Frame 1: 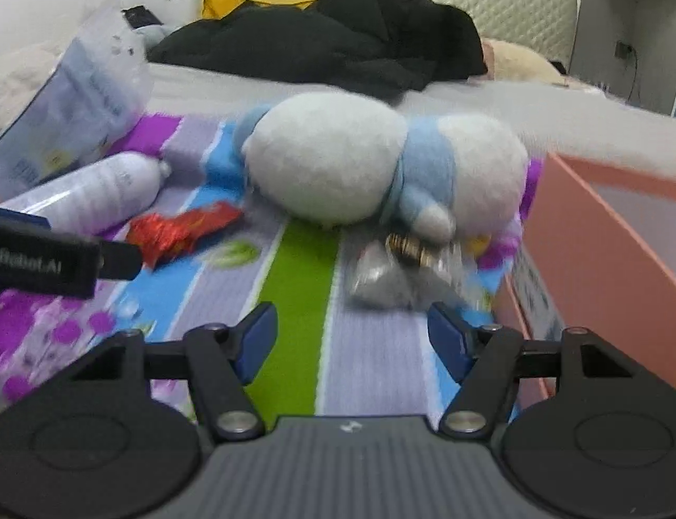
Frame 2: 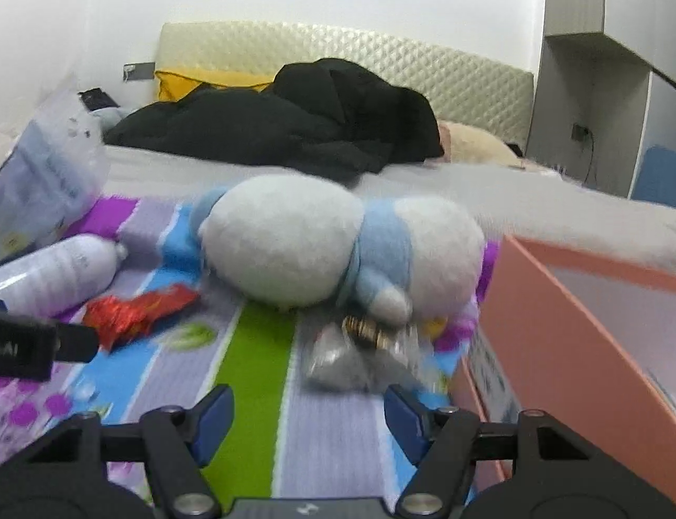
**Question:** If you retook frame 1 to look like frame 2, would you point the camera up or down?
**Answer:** up

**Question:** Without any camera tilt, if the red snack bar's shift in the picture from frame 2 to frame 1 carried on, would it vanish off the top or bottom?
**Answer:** top

